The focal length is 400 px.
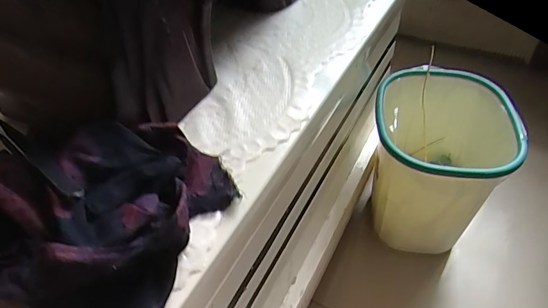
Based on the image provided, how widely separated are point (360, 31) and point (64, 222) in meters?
0.267

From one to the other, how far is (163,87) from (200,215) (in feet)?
0.268

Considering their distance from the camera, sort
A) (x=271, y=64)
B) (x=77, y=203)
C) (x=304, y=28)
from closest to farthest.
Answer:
(x=77, y=203) → (x=271, y=64) → (x=304, y=28)

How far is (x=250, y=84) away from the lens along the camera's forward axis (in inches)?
11.33

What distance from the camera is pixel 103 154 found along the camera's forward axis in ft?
0.664

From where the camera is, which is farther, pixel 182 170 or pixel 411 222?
pixel 411 222

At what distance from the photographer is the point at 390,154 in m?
0.595

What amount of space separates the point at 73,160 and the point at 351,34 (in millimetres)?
232

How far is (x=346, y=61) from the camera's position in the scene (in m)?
0.304

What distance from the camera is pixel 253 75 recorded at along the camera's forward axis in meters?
0.293

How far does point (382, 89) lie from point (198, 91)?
45.3 cm

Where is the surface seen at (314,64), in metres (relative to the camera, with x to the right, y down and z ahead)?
(0.030, -0.067, 0.299)

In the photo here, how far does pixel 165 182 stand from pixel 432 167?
0.453 meters

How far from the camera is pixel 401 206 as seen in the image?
63.8 cm

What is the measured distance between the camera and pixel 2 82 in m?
0.245

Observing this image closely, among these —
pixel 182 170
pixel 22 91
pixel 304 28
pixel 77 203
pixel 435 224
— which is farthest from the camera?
pixel 435 224

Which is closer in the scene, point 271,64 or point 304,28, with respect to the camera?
point 271,64

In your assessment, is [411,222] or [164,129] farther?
[411,222]

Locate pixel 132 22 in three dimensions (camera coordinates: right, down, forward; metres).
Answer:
(-0.076, -0.070, 0.213)

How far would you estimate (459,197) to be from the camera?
0.581m

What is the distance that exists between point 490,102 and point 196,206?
0.622 metres

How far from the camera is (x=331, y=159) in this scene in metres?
0.533

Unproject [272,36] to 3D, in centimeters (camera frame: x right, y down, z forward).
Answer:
(-0.1, -9.6, 32.7)
